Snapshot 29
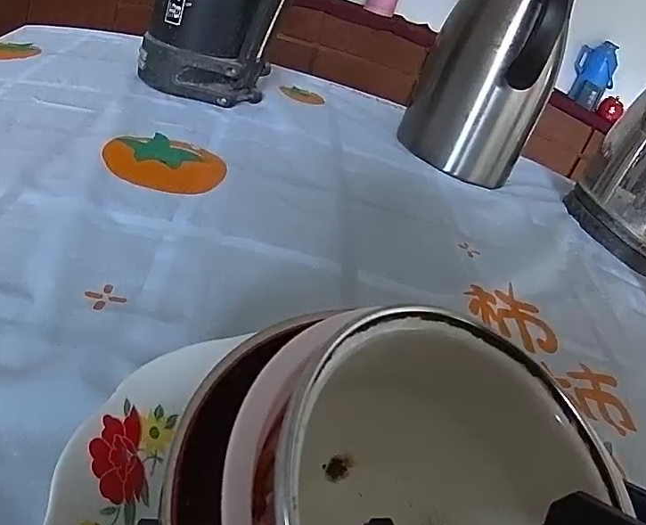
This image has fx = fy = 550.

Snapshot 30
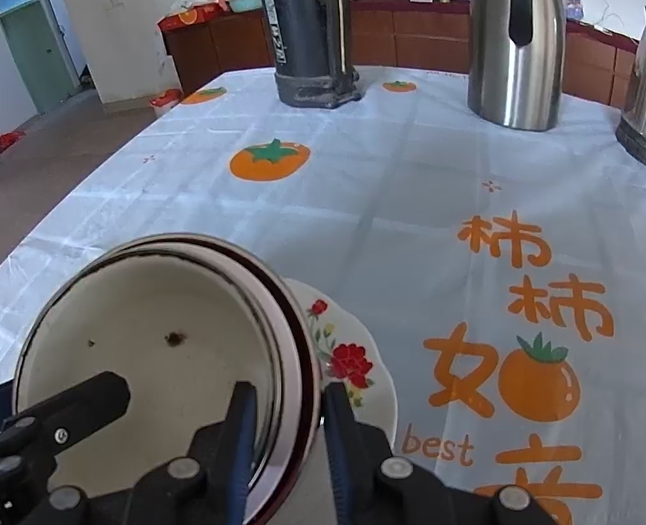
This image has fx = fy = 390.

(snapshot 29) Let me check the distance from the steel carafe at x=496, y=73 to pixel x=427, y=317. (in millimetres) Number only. 440
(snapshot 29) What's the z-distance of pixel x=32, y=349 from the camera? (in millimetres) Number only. 205
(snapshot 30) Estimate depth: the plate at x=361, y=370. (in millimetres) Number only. 180
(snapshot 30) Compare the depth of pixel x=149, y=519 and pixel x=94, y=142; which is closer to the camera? pixel x=149, y=519
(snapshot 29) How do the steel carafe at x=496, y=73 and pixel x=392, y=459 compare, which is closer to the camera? pixel x=392, y=459
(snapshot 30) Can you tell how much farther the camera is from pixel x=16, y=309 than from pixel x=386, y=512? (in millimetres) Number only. 232
